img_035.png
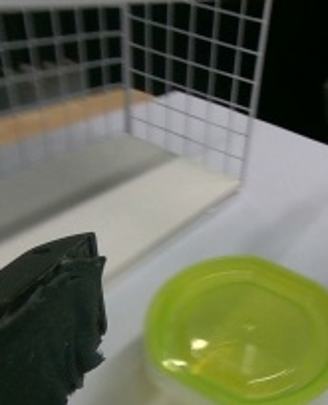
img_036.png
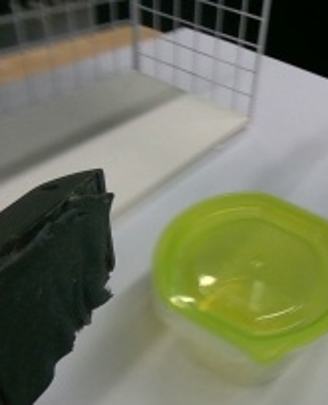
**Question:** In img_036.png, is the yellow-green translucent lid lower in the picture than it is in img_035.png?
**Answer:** no

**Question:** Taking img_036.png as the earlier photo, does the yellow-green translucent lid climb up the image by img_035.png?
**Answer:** no

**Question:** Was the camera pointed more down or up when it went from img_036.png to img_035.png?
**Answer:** up

